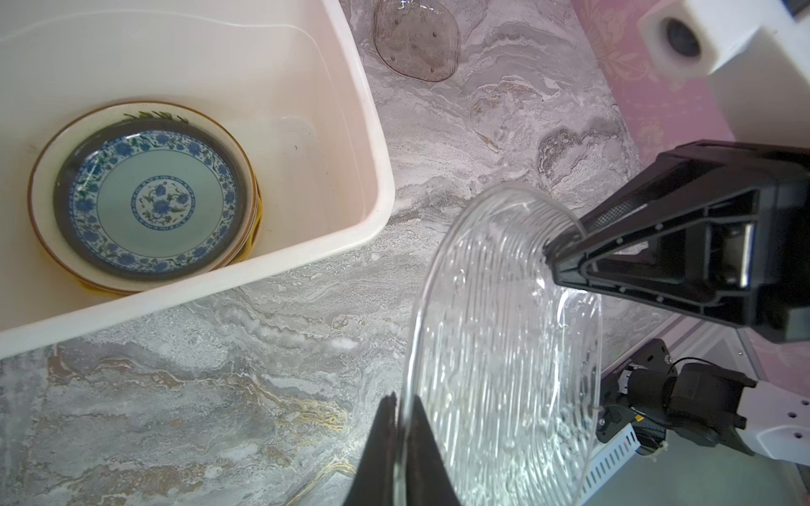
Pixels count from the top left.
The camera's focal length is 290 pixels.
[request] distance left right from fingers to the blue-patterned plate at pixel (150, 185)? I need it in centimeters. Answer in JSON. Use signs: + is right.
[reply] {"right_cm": -25.1}
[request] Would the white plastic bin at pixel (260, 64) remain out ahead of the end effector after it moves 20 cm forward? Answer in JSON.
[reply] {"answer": true}
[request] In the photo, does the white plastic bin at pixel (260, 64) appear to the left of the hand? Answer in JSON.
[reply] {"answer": true}
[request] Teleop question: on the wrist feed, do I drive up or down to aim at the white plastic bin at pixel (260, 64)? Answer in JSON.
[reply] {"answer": "up"}
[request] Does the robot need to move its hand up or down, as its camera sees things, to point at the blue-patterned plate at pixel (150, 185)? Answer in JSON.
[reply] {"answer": "up"}
